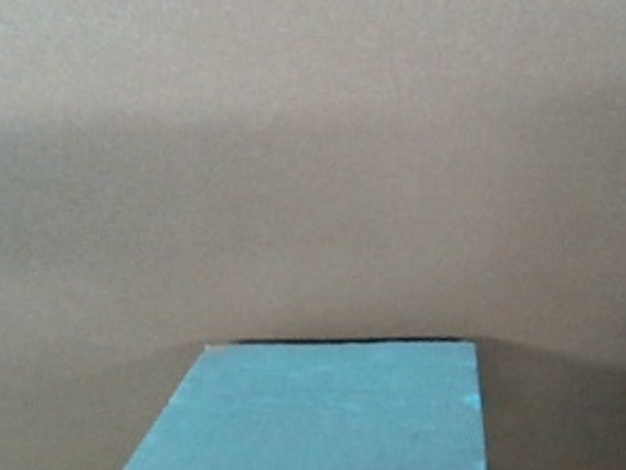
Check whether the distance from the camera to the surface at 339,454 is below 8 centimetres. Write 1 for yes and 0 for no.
0
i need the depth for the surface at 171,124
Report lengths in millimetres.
177 millimetres
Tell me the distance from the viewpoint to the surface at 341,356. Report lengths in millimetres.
171 millimetres
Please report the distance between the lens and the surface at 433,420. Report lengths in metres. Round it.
0.14 metres
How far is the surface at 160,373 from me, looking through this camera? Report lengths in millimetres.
194 millimetres
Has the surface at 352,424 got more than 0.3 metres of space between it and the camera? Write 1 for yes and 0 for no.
0
